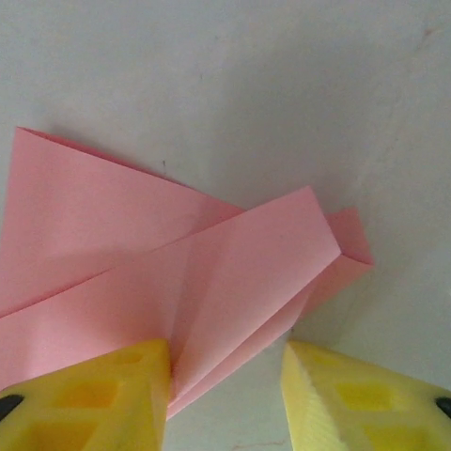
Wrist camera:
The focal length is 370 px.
Q: For alignment with the paper located at <87, 216>, is a rightward move of the end effector required?
A: no
Q: In the image, to point at the paper located at <87, 216>, up or down for the end effector?
A: up
Q: Estimate how much forward motion is left before the fingertips draw even with the paper located at <87, 216>.
A: approximately 0.011 metres
